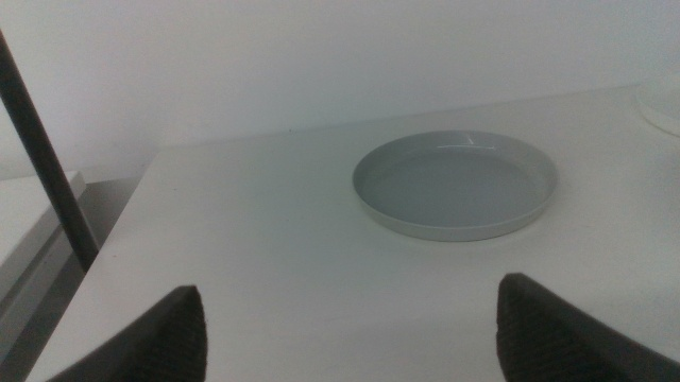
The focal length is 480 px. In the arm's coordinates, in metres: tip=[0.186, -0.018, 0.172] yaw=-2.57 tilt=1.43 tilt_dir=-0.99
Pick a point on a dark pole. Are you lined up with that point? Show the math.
Dark pole: pixel (17, 101)
Spot straight below the gripper: below the picture
Error right in the picture: about -0.254 m
Error up in the picture: about 0.272 m
Picture right, in the arm's axes = (cos(yaw), sin(yaw)) = (cos(-2.57), sin(-2.57)) = (-0.841, -0.541)
Picture up, in the arm's axes = (-sin(yaw), cos(yaw)) = (0.541, -0.841)
Move = error right * picture right + error up * picture up = -0.254 * (-0.841, -0.541) + 0.272 * (0.541, -0.841) = (0.361, -0.091) m
Target = tip + move = (0.186, -0.018) + (0.361, -0.091) = (0.547, -0.109) m
Distance to move = sqrt(0.361^2 + (-0.091)^2) = 0.372 m
Lined up (within 0.02 m)? 0.372 >= 0.02, so no
